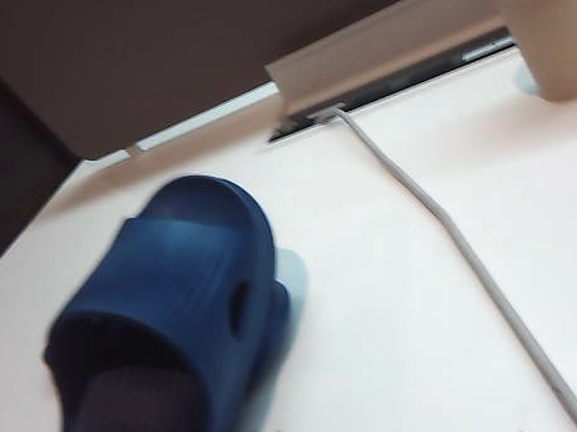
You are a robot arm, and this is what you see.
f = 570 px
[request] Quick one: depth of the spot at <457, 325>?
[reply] About 322 millimetres
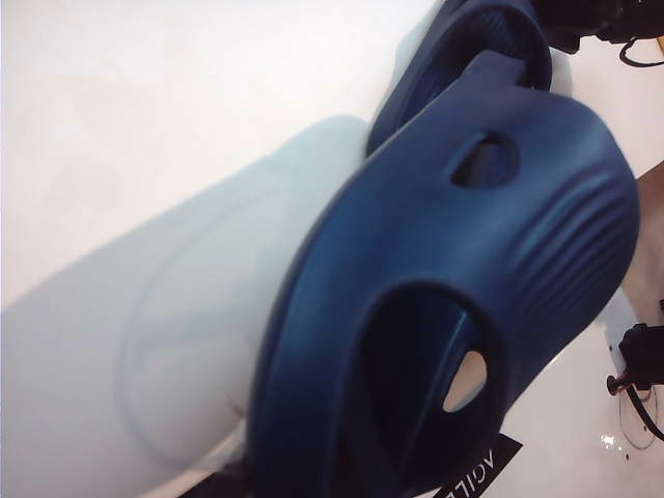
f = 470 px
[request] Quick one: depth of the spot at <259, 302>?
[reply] About 274 millimetres
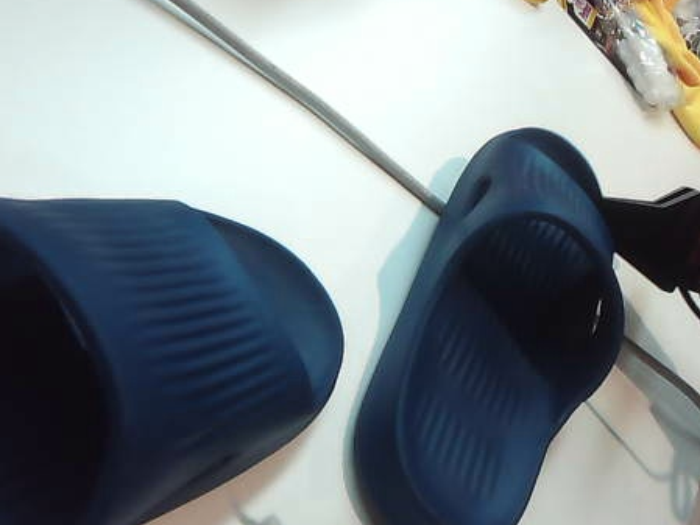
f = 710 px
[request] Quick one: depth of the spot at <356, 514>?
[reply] About 292 millimetres
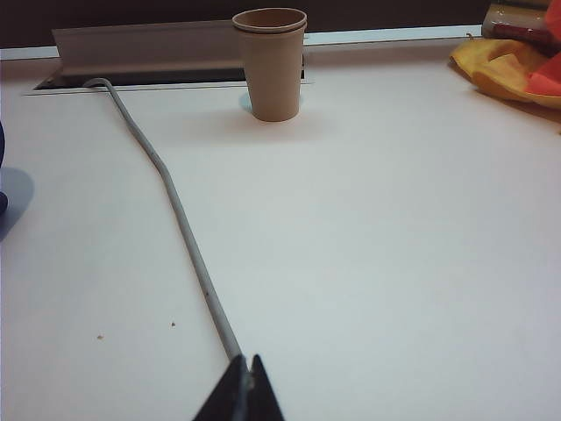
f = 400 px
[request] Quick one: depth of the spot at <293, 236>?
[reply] About 294 millimetres
